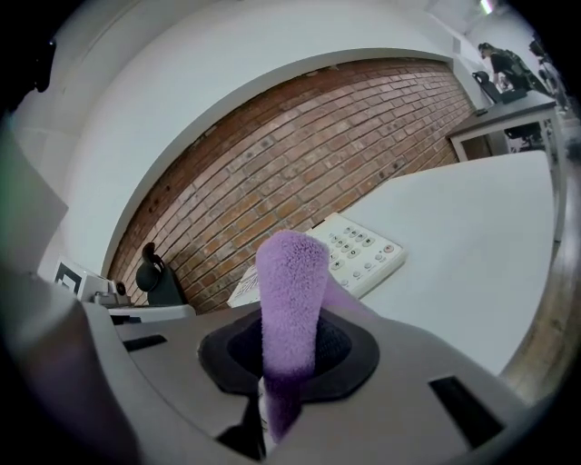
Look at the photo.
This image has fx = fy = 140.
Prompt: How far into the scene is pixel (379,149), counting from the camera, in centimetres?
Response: About 55.1 cm.

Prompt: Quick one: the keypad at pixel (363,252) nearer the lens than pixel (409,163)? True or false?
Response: True.

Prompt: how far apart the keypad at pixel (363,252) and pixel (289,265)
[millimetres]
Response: About 152 mm.

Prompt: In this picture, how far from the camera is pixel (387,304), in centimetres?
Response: About 12.3 cm.

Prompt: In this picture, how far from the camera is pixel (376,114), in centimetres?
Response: About 52.1 cm.

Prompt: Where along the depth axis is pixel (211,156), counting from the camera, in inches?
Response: About 21.7 in.

